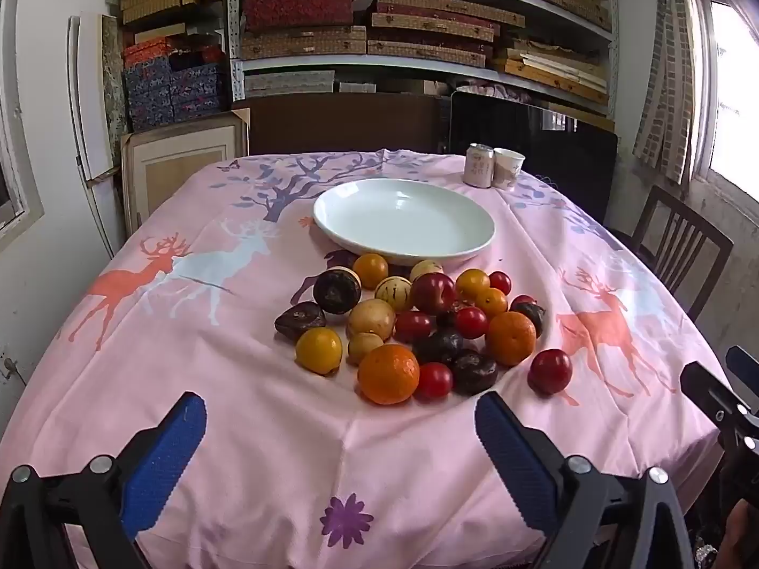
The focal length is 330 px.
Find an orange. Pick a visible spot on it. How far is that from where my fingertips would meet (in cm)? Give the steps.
Where the fingertips would meet: at (339, 390), depth: about 13.1 cm
Orange: at (387, 375), depth: about 22.7 cm
Forward = object depth - fingertip depth = 22.7 - 13.1 = 9.6 cm
Right of the fingertips: about 3.4 cm
Down from the fingertips: about 1.5 cm
Distance = sqrt(forward^2 + right^2 + down^2) = sqrt(9.6^2 + 3.4^2 + 1.5^2) = 10.3 cm
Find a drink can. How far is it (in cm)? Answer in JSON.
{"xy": [479, 155], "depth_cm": 60.0}
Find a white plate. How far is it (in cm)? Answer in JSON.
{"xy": [405, 221], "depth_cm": 47.7}
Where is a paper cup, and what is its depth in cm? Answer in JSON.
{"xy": [509, 162], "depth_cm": 59.1}
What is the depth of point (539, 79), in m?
1.028
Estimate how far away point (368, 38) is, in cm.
104.9
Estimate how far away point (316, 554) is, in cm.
14.5
